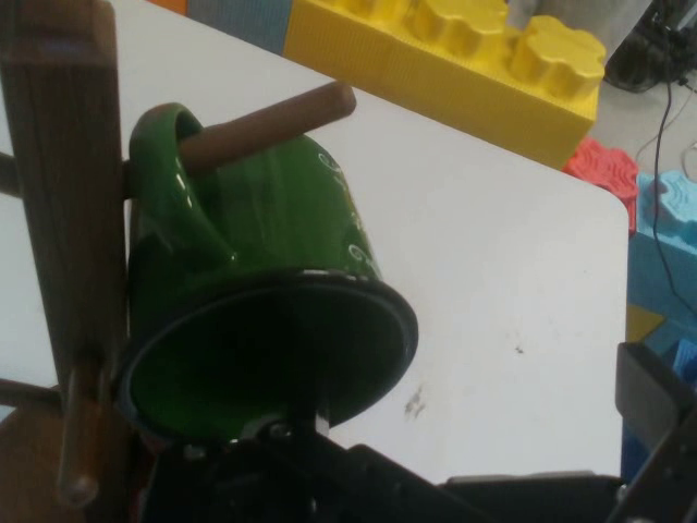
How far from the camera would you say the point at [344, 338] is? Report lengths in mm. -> 222 mm
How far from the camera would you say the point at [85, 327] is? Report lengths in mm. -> 198 mm
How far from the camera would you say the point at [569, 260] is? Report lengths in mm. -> 587 mm
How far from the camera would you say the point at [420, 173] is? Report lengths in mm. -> 609 mm
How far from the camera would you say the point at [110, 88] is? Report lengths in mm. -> 138 mm
